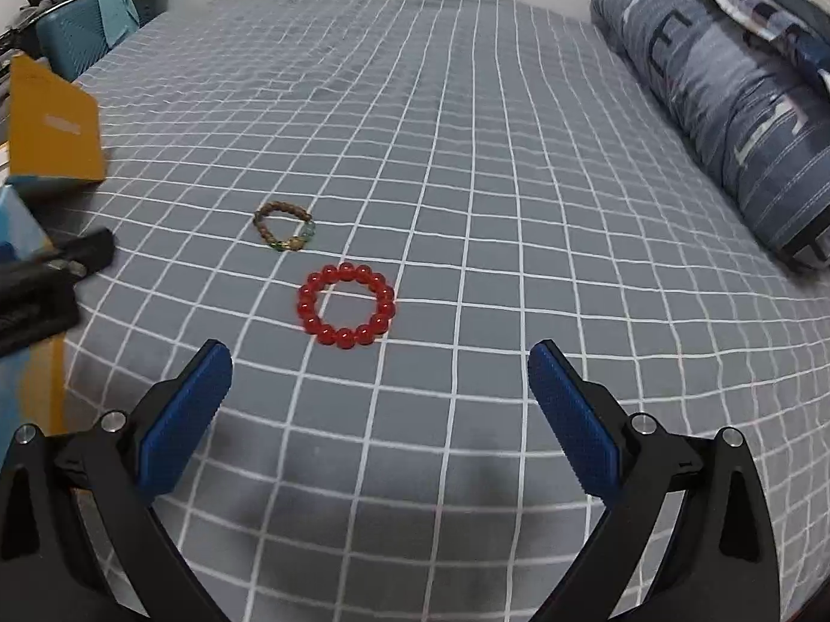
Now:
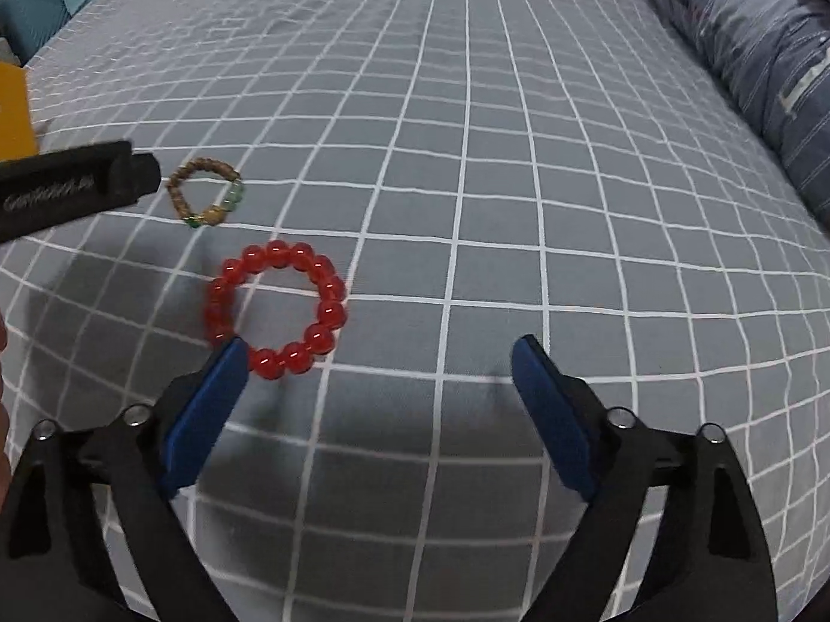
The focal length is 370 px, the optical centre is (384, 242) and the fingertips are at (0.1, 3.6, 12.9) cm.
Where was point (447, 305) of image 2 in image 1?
[459, 306]
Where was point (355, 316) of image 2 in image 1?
[400, 311]
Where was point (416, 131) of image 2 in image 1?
[436, 193]
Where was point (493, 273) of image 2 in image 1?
[490, 288]
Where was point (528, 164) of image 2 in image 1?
[515, 218]
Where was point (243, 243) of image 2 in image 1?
[321, 263]
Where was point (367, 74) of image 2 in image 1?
[397, 145]
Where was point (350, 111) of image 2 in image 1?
[387, 175]
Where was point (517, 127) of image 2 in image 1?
[509, 191]
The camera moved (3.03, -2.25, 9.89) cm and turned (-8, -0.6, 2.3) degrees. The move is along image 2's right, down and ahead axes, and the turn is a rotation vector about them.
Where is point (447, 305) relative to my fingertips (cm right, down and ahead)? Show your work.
In image 1: (459, 306)
Lens distortion: small
Corrected for the turn = (459, 306) rotated by (8, 0.6, -2.3) degrees = (463, 251)
Shift in y = 251 - 305 = -54 px
Pixels from centre = 251 - 242 = 9 px
Depth = (focal length · move down - pixels from centre · move ahead) / shift = (370 · (-2.25) - 9 · 9.89) / (-54) = (-832.5 - 89.01) / (-54) = -921.51 / (-54) = 17.1 cm
Right of the camera = (x - centre x) · depth / focal length = (447 - 384) · 17.1 / 370 = 2.9 cm
Down from the camera = (y - centre y) · depth / focal length = (305 - 242) · 17.1 / 370 = 2.9 cm
From the fingertips = (right, down, depth) - fingertips = (2.9, 2.9, 17.1) - (0.1, 3.6, 12.9) = (2.8, -0.7, 4.2) cm
Would closing now pinch that exact spot? no
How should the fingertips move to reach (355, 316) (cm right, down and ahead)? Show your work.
In image 1: (400, 311)
Lens distortion: small
Corrected for the turn = (400, 311) rotated by (8, 0.6, -2.3) degrees = (405, 258)
Shift in y = 258 - 316 = -58 px
Pixels from centre = 258 - 242 = 16 px
Depth = (focal length · move down - pixels from centre · move ahead) / shift = (370 · (-2.25) - 16 · 9.89) / (-58) = (-832.5 - 158.24) / (-58) = -990.74 / (-58) = 17.1 cm
Right of the camera = (x - centre x) · depth / focal length = (355 - 384) · 17.1 / 370 = -1.3 cm
Down from the camera = (y - centre y) · depth / focal length = (316 - 242) · 17.1 / 370 = 3.4 cm
From the fingertips = (right, down, depth) - fingertips = (-1.3, 3.4, 17.1) - (0.1, 3.6, 12.9) = (-1.4, -0.2, 4.2) cm
Would closing now pinch that exact spot? no
